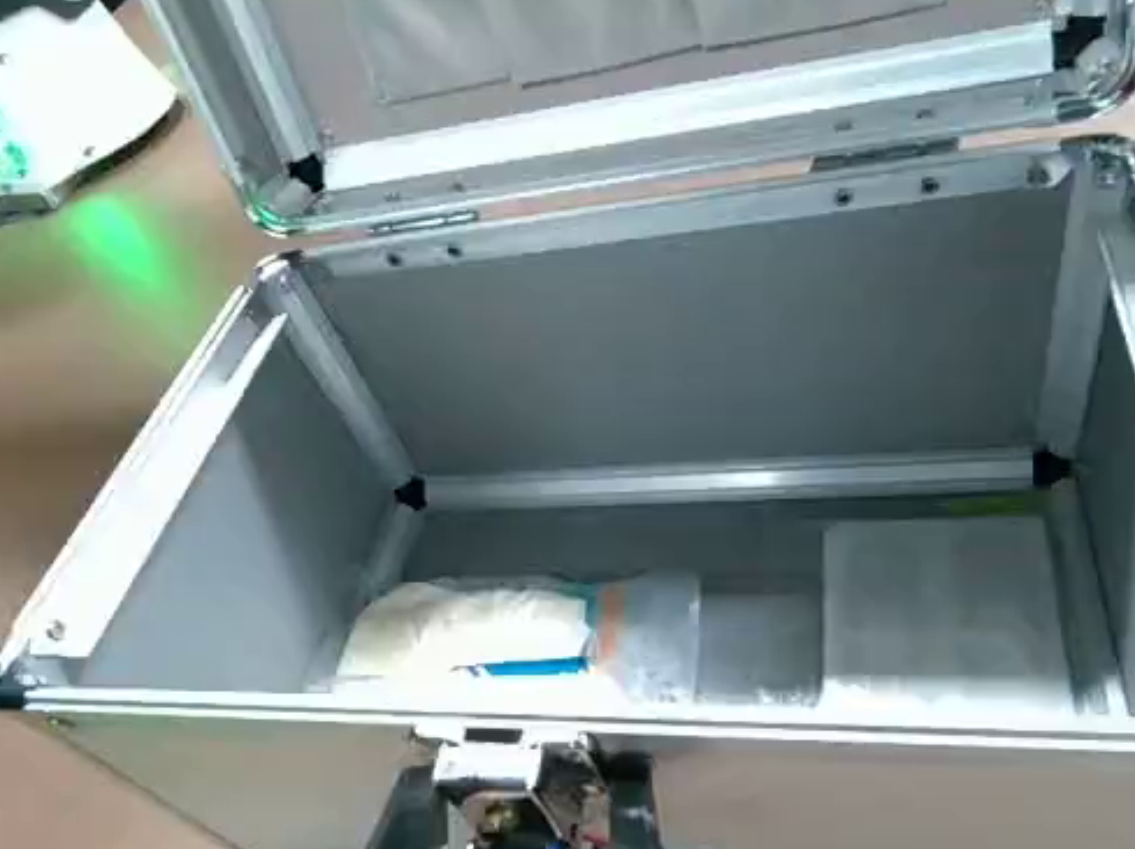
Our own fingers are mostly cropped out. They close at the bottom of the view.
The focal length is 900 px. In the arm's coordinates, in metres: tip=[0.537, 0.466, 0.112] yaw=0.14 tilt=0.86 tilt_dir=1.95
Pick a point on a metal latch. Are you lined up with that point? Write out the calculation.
Metal latch: at (511, 762)
Where the gripper would land if it went straight down: (531, 807)
Error right in the image ~ 0.002 m
Error up in the image ~ 0.001 m
Image right, in the arm's axes = (cos(yaw), sin(yaw)) = (cos(0.14), sin(0.14)) = (0.990, 0.140)
Image up, in the arm's axes = (-sin(yaw), cos(yaw)) = (-0.140, 0.990)
Move = error right * image right + error up * image up = 0.002 * (0.990, 0.140) + 0.001 * (-0.140, 0.990) = (0.002, 0.001) m
Target = tip + move = (0.537, 0.466) + (0.002, 0.001) = (0.539, 0.467) m
Distance to move = sqrt(0.002**2 + 0.001**2) = 0.002 m
Lined up (within 0.02 m)? 0.002 < 0.02, so yes
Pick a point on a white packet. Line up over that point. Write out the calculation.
White packet: at (465, 627)
Where the gripper would land if it went straight down: (531, 807)
Error right in the image ~ -0.055 m
Error up in the image ~ 0.099 m
Image right, in the arm's axes = (cos(yaw), sin(yaw)) = (cos(0.14), sin(0.14)) = (0.990, 0.140)
Image up, in the arm's axes = (-sin(yaw), cos(yaw)) = (-0.140, 0.990)
Move = error right * image right + error up * image up = -0.055 * (0.990, 0.140) + 0.099 * (-0.140, 0.990) = (-0.068, 0.090) m
Target = tip + move = (0.537, 0.466) + (-0.068, 0.090) = (0.469, 0.556) m
Distance to move = sqrt((-0.068)**2 + 0.090**2) = 0.113 m
Lined up before moving (within 0.02 m)? 0.113 >= 0.02, so no
